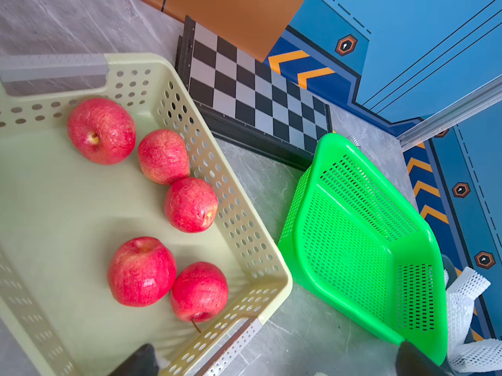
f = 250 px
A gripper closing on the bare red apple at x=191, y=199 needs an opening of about 2.2 in.
